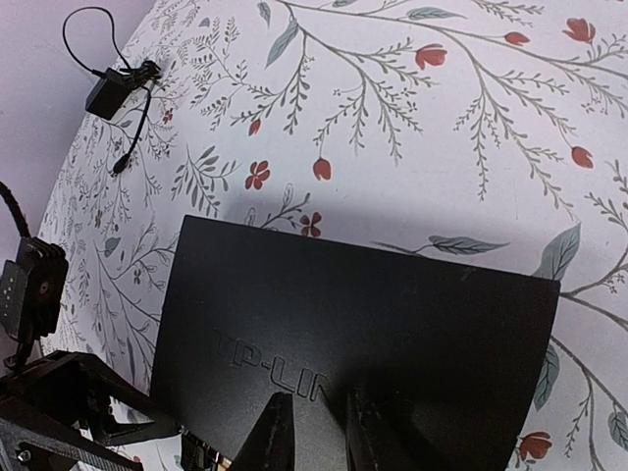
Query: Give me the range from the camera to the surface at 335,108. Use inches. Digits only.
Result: 6
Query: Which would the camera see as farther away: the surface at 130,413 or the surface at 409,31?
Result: surface at 130,413
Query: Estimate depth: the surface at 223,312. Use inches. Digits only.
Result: 5
